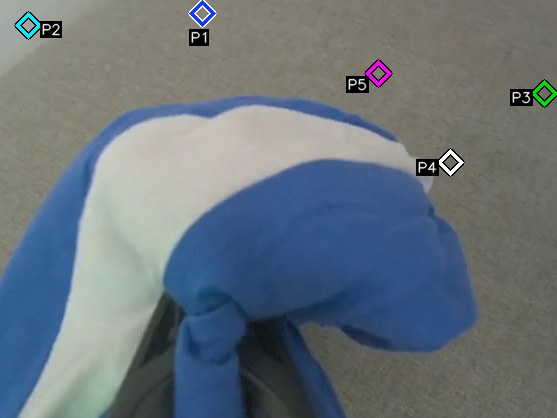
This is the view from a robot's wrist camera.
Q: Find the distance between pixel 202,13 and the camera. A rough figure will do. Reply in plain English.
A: Estimated at 0.36 metres.
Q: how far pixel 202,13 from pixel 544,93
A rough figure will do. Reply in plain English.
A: Looks like 0.25 metres.
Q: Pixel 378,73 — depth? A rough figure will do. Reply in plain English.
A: It's roughly 0.32 metres from the lens.
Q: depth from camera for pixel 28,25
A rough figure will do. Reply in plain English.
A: Roughly 0.36 metres from the viewpoint.
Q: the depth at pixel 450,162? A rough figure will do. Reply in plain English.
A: Close to 0.27 metres.
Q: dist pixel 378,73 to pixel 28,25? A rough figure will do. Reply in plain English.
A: Just about 0.28 metres.
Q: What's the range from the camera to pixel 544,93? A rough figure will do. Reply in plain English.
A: About 0.31 metres from the camera.
